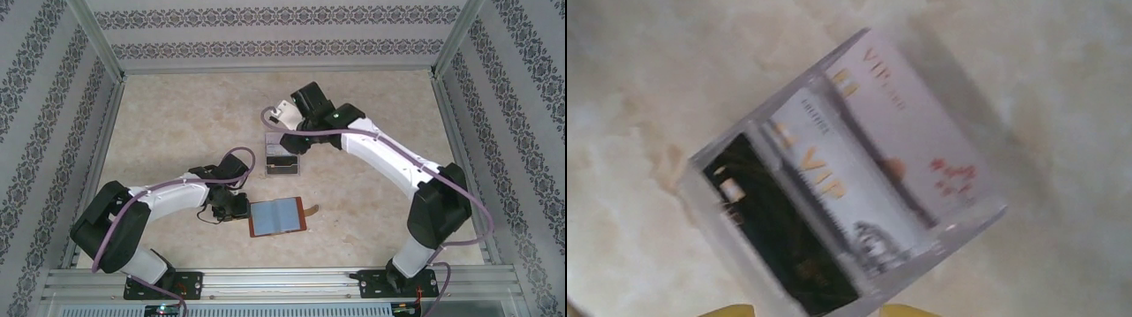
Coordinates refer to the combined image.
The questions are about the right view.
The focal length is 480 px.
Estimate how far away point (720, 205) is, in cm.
24.4
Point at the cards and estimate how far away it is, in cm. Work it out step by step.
Pixel: (845, 177)
Edges: (784, 104), (901, 264)
Size in pixels = sqrt((901 - 784)^2 + (264 - 104)^2) = 198 px
Physical size: about 9.0 cm
Depth = focal length * physical size / size in pixels = 480 * 9.0 / 198 = 21.8 cm
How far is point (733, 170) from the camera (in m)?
0.228
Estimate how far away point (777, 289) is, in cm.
21.8
